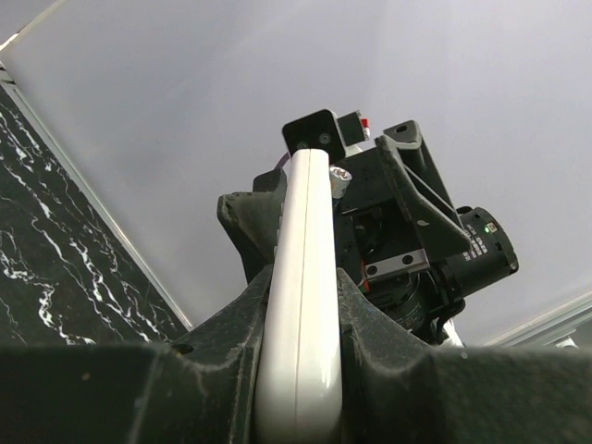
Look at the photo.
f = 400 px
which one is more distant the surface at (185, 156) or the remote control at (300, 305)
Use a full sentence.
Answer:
Between the remote control at (300, 305) and the surface at (185, 156), the one that lies farther from the camera is the surface at (185, 156).
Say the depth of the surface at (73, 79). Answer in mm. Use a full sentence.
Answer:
The surface at (73, 79) is at a depth of 795 mm.
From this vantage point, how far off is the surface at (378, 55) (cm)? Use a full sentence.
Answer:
The surface at (378, 55) is at a depth of 71.9 cm.
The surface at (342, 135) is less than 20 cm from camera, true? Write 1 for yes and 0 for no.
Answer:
0
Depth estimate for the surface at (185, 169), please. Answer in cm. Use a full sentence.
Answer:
The estimated depth of the surface at (185, 169) from the camera is 81.4 cm.
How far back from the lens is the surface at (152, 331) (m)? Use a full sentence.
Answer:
The surface at (152, 331) lies at roughly 0.722 m from the camera.
